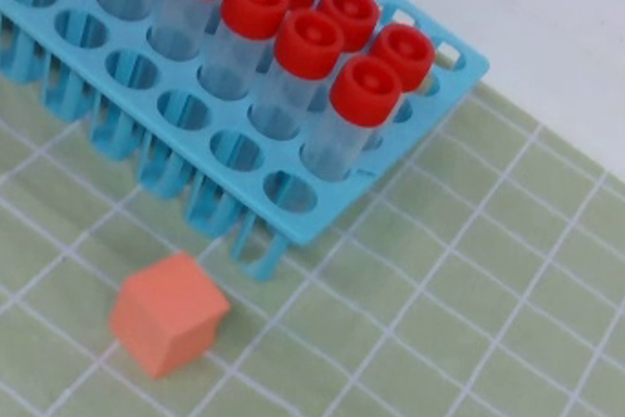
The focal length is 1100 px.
[request] How long is the test tube at [366, 88], as best you can tell? Say it as you would aloud.
[reply] Six centimetres
[request] Teleop here, how wide is the test tube at [366, 88] so I can set the jaws? Say it as you would aloud.
[reply] Two centimetres
[request] What's the grasp width for the red cap at [309, 42]? Say it as you would aloud.
[reply] Three centimetres
